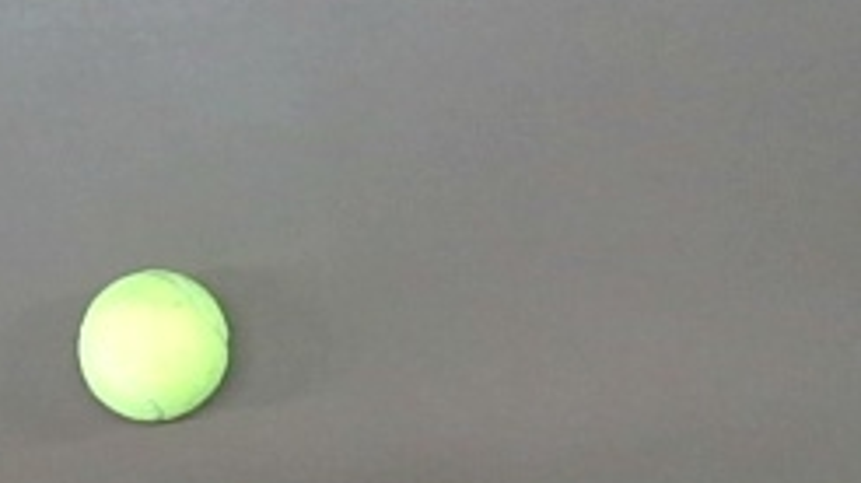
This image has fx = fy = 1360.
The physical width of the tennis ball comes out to 6.4 centimeters.
